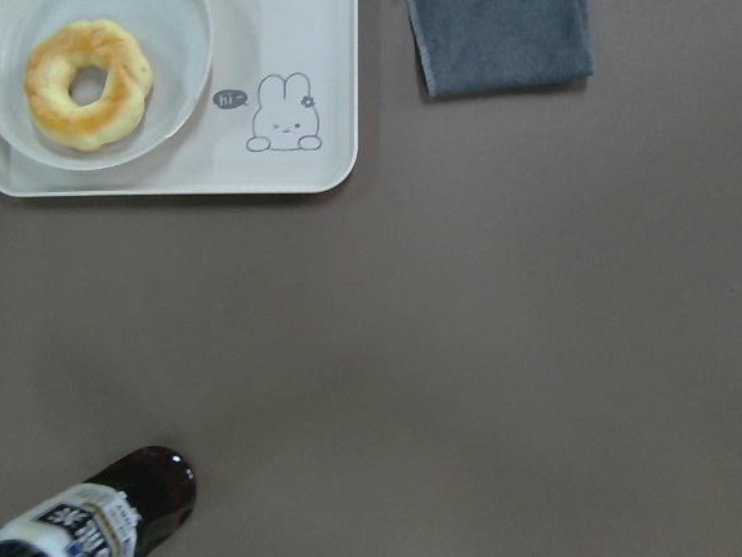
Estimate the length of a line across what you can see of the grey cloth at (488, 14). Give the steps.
True size ≈ 13.0 cm
Edges: (413, 23), (587, 3)
Size in pixels = √((587 − 413)² + (23 − 3)²) = 175 px
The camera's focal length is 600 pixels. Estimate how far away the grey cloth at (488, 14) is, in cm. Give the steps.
Distance from the camera = focal length × true size / size in pixels = 600 × 13.0 / 175 = 44.6 cm
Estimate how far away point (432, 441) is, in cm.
43.2
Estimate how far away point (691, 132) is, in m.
0.43
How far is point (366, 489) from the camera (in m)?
0.43
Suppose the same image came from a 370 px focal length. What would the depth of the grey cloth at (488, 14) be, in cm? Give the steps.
Distance from the camera = focal length × true size / size in pixels = 370 × 13.0 / 175 = 27.5 cm
